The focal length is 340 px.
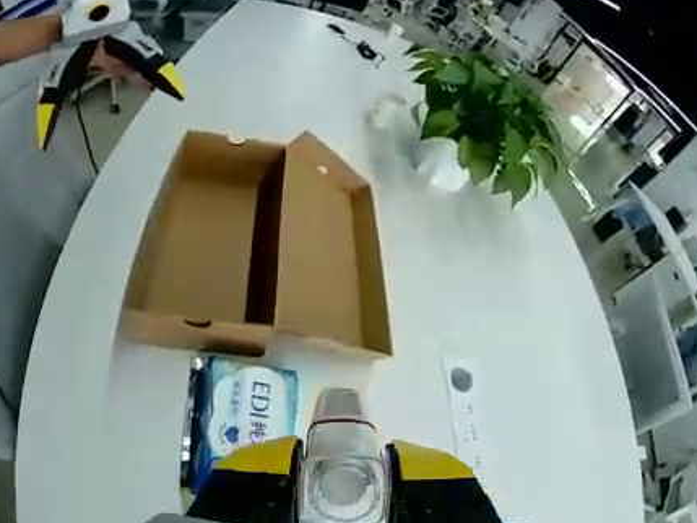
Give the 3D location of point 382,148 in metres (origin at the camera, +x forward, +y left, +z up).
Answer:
(0.740, -0.076, 0.254)

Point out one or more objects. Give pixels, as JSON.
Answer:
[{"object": "open shoe box", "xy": [265, 254]}]

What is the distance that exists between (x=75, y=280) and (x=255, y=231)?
0.884 feet

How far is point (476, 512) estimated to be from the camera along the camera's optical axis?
0.199 feet

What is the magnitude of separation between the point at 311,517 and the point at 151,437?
311 mm

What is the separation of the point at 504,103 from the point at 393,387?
1.678 feet

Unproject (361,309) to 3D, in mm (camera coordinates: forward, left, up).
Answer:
(469, -18, -66)

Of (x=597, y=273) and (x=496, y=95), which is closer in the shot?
(x=496, y=95)

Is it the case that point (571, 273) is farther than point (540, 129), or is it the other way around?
point (571, 273)

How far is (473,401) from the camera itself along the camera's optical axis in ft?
1.512

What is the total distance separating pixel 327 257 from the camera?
459 millimetres

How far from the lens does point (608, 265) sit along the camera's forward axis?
9.863 feet

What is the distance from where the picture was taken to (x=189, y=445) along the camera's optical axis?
0.300 meters

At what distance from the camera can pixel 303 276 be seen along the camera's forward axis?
1.294 ft

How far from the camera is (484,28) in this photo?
4.585 meters

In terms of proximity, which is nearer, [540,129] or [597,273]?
[540,129]

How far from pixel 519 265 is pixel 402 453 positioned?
0.704m

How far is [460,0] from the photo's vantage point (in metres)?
4.342
